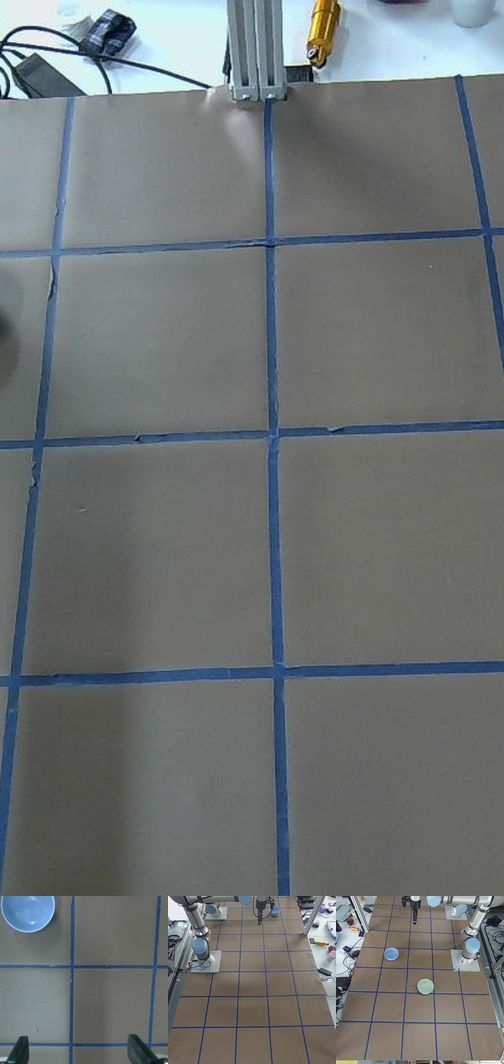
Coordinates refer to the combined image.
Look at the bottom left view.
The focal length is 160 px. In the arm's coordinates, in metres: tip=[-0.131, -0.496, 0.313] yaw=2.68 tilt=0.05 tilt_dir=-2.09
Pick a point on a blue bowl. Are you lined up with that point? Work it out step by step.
Blue bowl: pixel (28, 911)
Where the gripper would land: (69, 993)
Error right in the picture ≈ -0.110 m
Error up in the picture ≈ 0.235 m
Picture right, in the arm's axes = (cos(yaw), sin(yaw)) = (cos(2.68), sin(2.68)) = (-0.895, 0.445)
Picture up, in the arm's axes = (-sin(yaw), cos(yaw)) = (-0.445, -0.895)
Move = error right · picture right + error up · picture up = -0.110 · (-0.895, 0.445) + 0.235 · (-0.445, -0.895) = (-0.006, -0.259) m
New position = tip + move = (-0.131, -0.496) + (-0.006, -0.259) = (-0.137, -0.755) m
Distance to move = √((-0.006)² + (-0.259)²) = 0.259 m
Lined up (within 0.02 m)? 0.259 ≥ 0.02, so no
